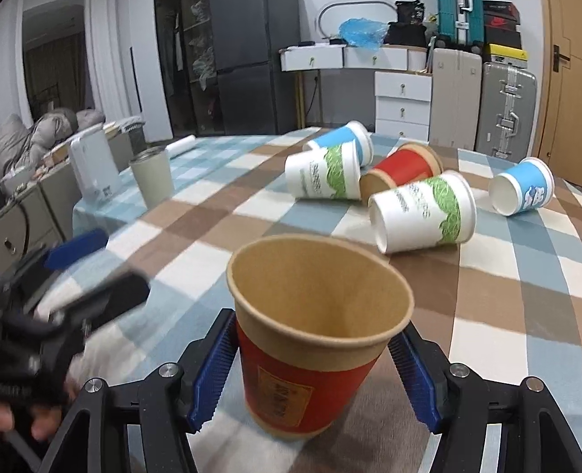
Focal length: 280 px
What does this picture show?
A black gripper is around a cup on a table, with more cups lying on their sides farther back and cabinets and suitcases in the background.

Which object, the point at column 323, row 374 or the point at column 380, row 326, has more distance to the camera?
The point at column 380, row 326 sits farther back.

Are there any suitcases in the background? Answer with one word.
Yes

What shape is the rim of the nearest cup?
Round

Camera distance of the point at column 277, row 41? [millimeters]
The depth is 1819 mm.

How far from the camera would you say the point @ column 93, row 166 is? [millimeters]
Roughly 653 mm.

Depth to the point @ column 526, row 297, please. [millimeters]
The depth is 177 mm.

